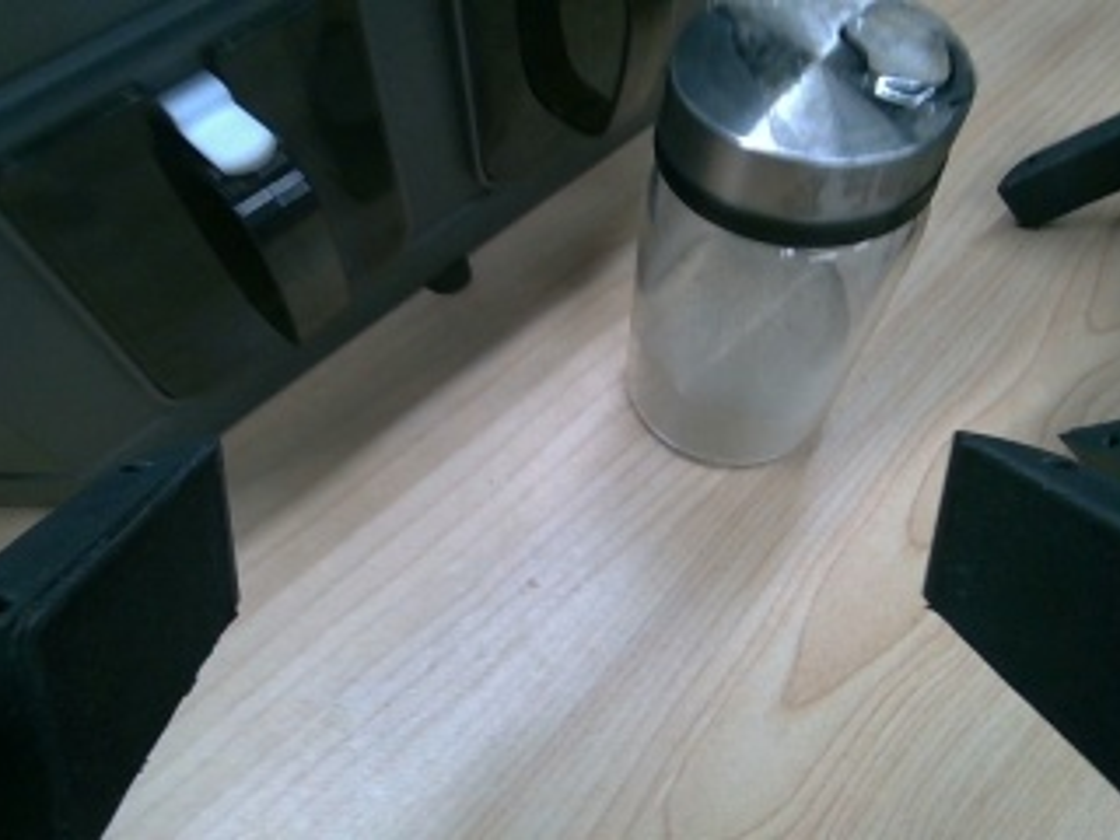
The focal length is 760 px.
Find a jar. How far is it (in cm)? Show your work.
Position in the image: (778, 264)
Opposite edges: (652, 172), (900, 268)
Apparent size = sqrt((900 - 652)**2 + (268 - 172)**2) = 266 px
True size ~ 5.6 cm
Distance from the camera = focal length * true size / apparent size = 760 * 5.6 / 266 = 16.0 cm
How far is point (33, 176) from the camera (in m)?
0.13
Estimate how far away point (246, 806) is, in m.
0.18
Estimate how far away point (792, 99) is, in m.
0.14
